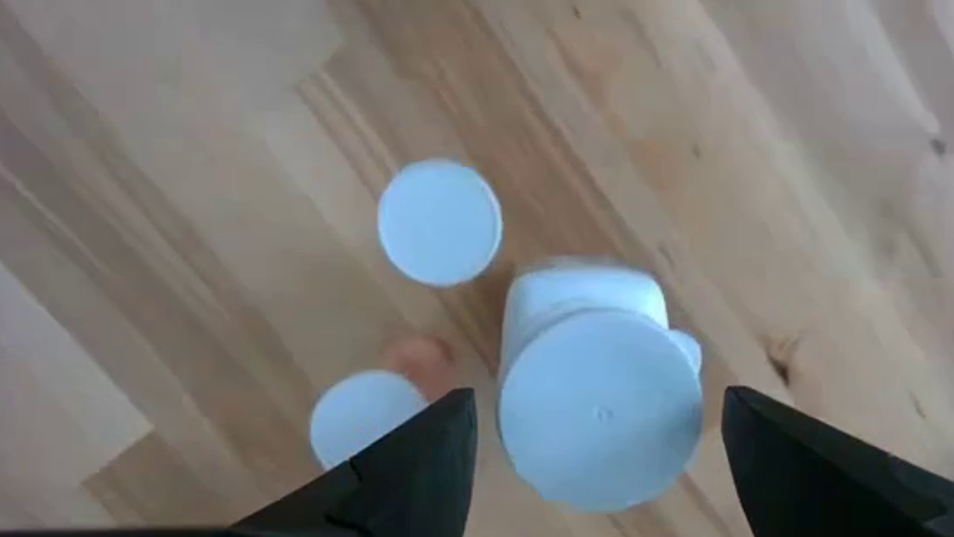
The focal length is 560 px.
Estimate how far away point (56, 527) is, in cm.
18.6
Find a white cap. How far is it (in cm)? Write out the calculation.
Position in the image: (437, 205)
Opposite edges: (439, 160), (439, 285)
Span in the image = 285 - 160 = 125 px
Real span ≈ 2.6 cm
Distance from the camera = focal length × real span / span in the image = 560 × 2.6 / 125 = 11.6 cm
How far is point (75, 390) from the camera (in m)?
0.179
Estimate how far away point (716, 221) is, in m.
0.181
